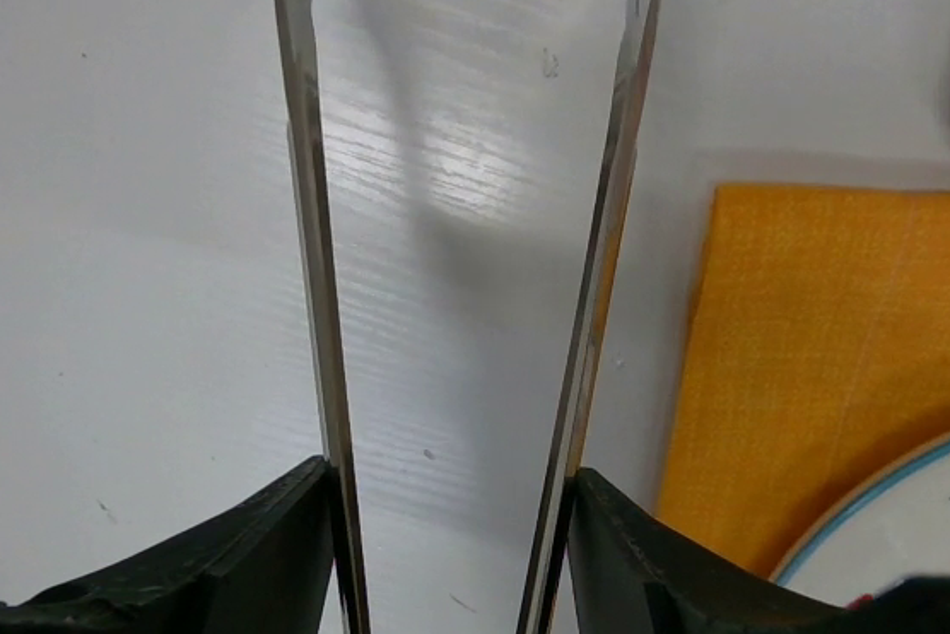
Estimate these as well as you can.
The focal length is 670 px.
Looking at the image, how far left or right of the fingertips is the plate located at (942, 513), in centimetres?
right by 13.7 centimetres
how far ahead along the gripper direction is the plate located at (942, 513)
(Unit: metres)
~0.014 metres
